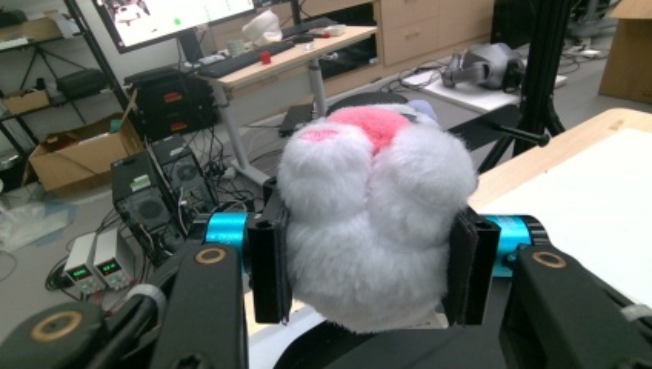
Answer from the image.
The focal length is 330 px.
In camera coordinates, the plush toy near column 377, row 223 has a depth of 7 centimetres.
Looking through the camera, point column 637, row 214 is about 39 centimetres away.
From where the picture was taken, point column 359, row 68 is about 271 centimetres away.
